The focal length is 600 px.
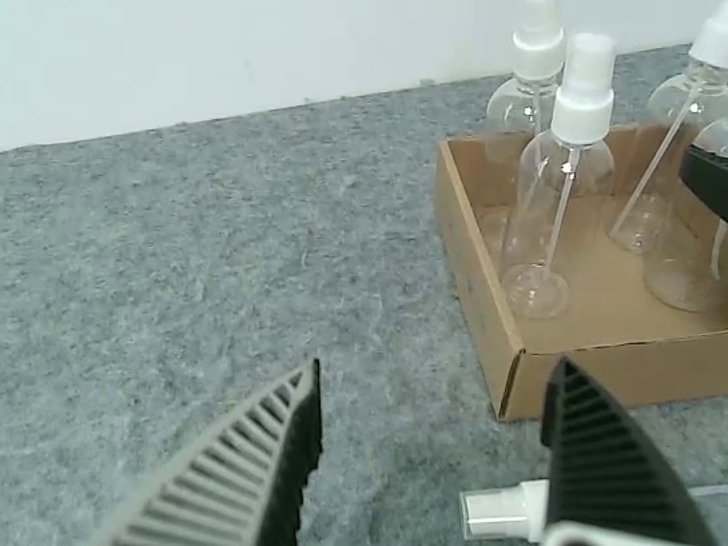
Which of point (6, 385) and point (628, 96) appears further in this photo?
point (628, 96)

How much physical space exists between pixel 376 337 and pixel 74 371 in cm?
16.0

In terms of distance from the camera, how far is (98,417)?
11.93 inches

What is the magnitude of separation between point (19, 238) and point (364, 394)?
270 millimetres

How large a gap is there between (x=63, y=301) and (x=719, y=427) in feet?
1.179

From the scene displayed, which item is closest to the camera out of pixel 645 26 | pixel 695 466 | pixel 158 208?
pixel 695 466

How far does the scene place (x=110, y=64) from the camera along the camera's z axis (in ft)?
1.608

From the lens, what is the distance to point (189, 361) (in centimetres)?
32.4

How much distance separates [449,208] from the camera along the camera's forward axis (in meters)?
0.352

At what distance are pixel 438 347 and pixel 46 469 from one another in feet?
0.645

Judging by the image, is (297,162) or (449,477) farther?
(297,162)

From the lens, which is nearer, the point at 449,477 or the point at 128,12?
the point at 449,477

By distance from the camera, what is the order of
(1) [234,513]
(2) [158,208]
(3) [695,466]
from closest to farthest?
(1) [234,513]
(3) [695,466]
(2) [158,208]

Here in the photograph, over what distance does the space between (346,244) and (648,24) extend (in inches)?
15.51

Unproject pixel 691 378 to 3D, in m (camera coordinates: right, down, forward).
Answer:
(0.150, 0.048, 0.271)

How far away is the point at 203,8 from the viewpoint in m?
0.479

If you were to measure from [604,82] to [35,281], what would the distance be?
0.340 metres

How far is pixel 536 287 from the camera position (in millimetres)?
339

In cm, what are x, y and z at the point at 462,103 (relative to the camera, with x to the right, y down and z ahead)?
(8.6, -14.7, 52.0)

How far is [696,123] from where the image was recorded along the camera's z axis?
0.318 m

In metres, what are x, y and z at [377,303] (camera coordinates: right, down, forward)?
(0.008, 0.018, 0.347)

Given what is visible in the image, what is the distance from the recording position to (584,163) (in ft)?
0.888

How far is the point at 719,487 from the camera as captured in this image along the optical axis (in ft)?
0.837
